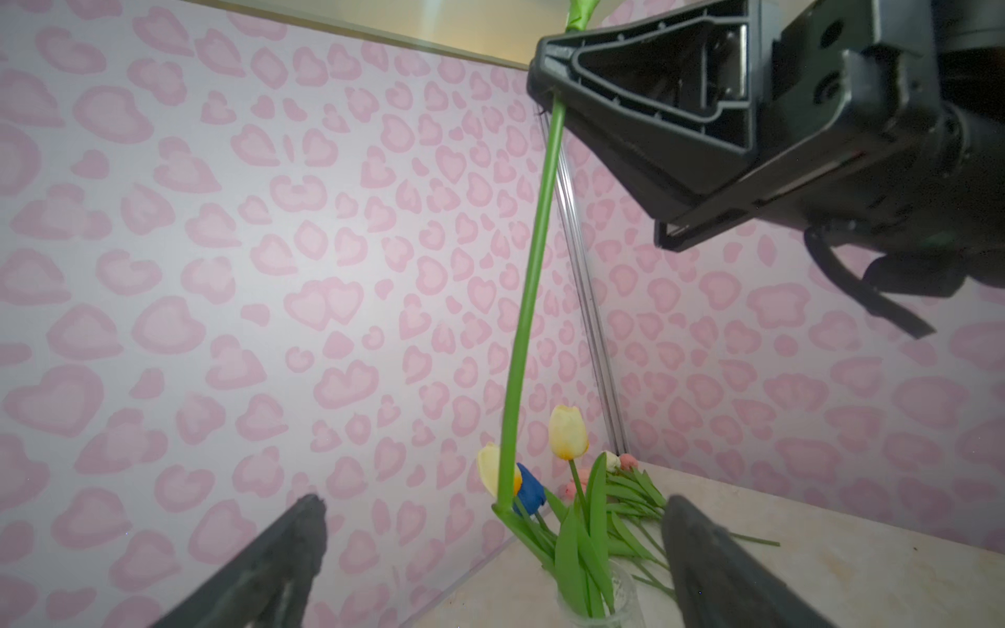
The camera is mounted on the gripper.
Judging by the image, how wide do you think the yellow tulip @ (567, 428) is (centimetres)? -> 3.4 cm
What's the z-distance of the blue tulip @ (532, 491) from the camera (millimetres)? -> 313 mm
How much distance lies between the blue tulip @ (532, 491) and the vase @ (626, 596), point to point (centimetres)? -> 10.5 cm
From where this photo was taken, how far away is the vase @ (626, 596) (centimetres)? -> 28.9 cm
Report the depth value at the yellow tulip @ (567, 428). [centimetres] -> 31.2 cm
